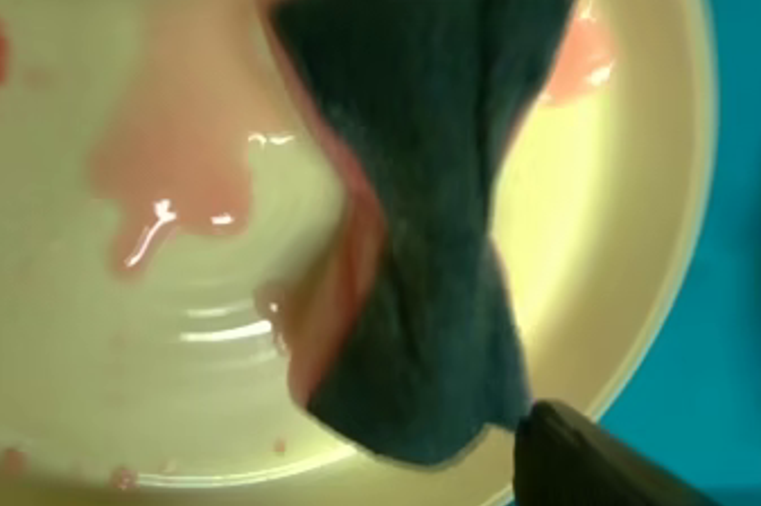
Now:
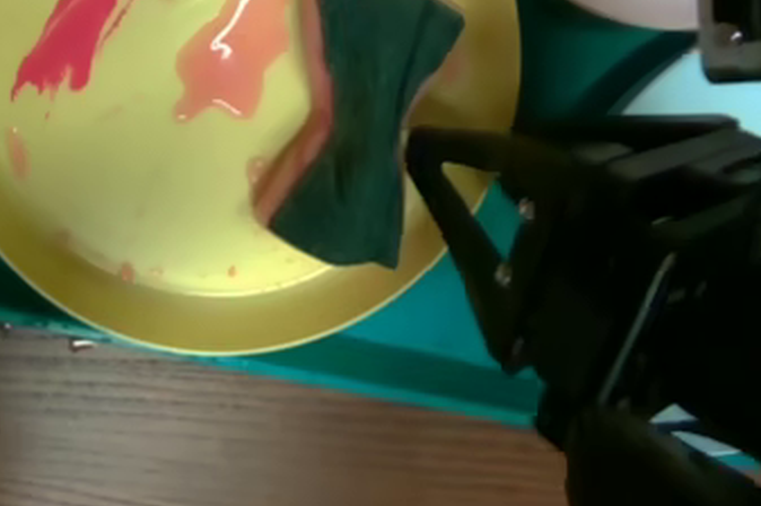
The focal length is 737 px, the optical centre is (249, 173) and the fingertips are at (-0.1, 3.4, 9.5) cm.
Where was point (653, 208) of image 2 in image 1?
out of view
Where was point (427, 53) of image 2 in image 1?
[516, 61]
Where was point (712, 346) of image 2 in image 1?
out of view
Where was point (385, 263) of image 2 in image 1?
[508, 425]
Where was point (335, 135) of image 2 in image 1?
[389, 243]
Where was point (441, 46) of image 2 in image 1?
[541, 40]
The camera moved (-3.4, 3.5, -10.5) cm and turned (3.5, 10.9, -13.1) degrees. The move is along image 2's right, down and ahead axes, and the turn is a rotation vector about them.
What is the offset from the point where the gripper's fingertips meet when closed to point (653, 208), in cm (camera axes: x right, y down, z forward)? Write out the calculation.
Same point in image 1: out of view, so can't triangulate
Depth: about 17.4 cm
Right of the camera = (x - centre x) * depth / focal length = (653 - 249) * 17.4 / 737 = 9.5 cm
Down from the camera = (y - centre y) * depth / focal length = (208 - 173) * 17.4 / 737 = 0.8 cm
From the fingertips = (right, down, depth) - fingertips = (9.5, 0.8, 17.4) - (-0.1, 3.4, 9.5) = (9.6, -2.6, 7.9) cm
If I closed now, would that point be between the fingertips? no
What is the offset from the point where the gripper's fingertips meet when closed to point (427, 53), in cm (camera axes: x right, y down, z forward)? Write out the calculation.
Same point in image 1: (516, 61)
Lens distortion: small
With the camera's turn undone = (516, 61) rotated by (-3.5, -10.9, 13.1) degrees = (378, 155)
Shift in y = 155 - 53 = 102 px
Pixels from centre = 155 - 173 = -18 px
Depth = (focal length * move down - pixels from centre * move ahead) / shift = (737 * 3.5 - (-18) * (-10.5)) / 102 = (2579.5 - 189) / 102 = 2390.5 / 102 = 23.4 cm
Right of the camera = (x - centre x) * depth / focal length = (427 - 249) * 23.4 / 737 = 5.7 cm
Down from the camera = (y - centre y) * depth / focal length = (53 - 173) * 23.4 / 737 = -3.8 cm
From the fingertips = (right, down, depth) - fingertips = (5.7, -3.8, 23.4) - (-0.1, 3.4, 9.5) = (5.8, -7.2, 13.9) cm
If I closed now, would that point be between the fingertips? no
